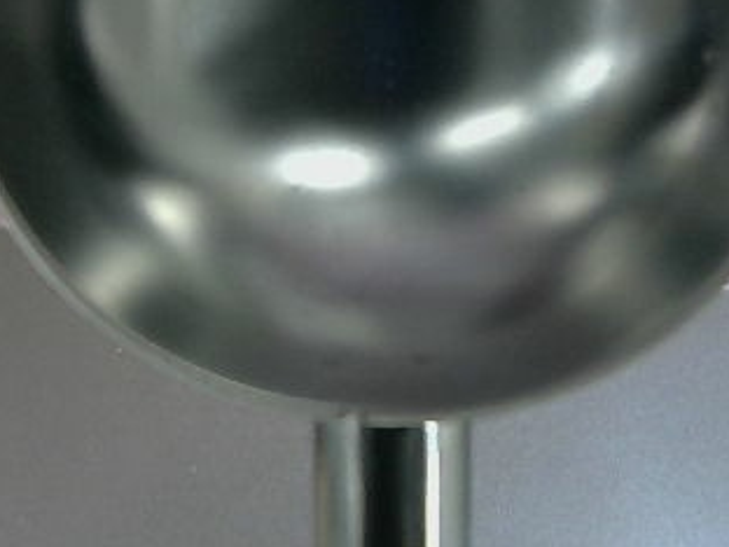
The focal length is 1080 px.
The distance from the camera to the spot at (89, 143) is 4.9 in.
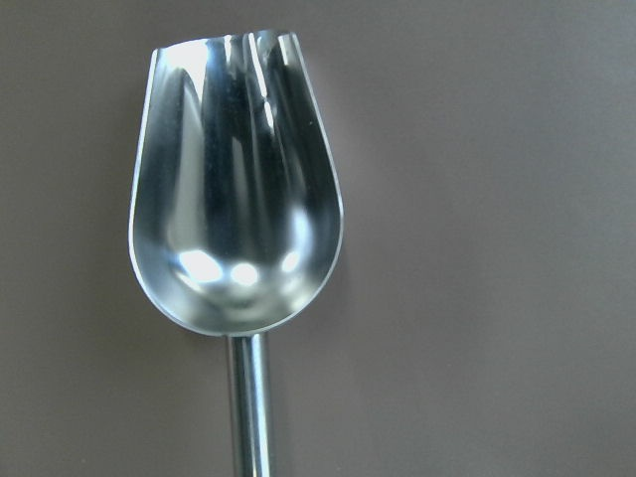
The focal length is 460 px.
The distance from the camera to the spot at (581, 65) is 8.6 in.
